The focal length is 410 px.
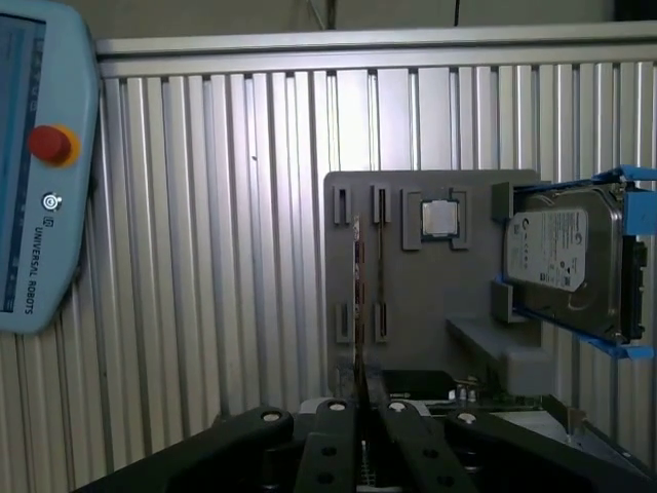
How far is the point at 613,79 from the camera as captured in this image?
1.277 feet

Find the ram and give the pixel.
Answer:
[357, 298]

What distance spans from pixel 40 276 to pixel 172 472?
1.185 ft

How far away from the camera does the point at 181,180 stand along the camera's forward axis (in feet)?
1.274

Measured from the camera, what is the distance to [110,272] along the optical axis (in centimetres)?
39.2

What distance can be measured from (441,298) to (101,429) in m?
0.364

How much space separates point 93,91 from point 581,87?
0.453 m

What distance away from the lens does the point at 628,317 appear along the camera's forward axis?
0.797 ft

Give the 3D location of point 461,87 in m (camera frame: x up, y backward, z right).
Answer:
(0.156, -0.385, 0.126)

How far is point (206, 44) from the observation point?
0.377 metres

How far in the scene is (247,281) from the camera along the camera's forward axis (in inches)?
15.58

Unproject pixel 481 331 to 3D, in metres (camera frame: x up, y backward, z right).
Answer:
(-0.068, -0.345, 0.130)

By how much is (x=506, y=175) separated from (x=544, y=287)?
0.395 ft

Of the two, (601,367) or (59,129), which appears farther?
(601,367)

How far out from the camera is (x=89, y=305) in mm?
395

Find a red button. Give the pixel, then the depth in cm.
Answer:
(46, 145), 33.6 cm

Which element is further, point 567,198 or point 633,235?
point 567,198

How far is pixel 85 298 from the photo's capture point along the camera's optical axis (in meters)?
0.394

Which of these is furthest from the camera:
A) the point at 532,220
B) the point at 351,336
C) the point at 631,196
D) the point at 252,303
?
the point at 252,303
